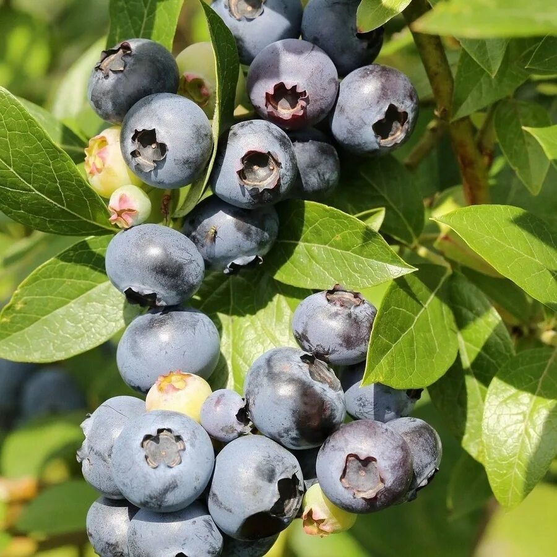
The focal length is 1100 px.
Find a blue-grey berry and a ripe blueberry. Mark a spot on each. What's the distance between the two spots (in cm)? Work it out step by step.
Blue-grey berry: at (163, 461), depth ≈ 15.2 cm
Ripe blueberry: at (167, 346), depth ≈ 16.5 cm
Gap in the image plane ≈ 1.5 cm
Depth gap = 16.5 − 15.2 = 1.3 cm
Distance = √(gap in the image plane² + depth gap²) = √(1.5² + 1.3²) = 2.0 cm
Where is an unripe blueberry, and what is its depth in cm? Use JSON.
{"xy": [107, 163], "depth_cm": 17.3}
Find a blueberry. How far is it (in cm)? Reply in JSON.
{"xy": [293, 398], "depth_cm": 15.6}
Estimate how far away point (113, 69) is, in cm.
17.1
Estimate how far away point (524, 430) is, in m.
0.176
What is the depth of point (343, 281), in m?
0.169
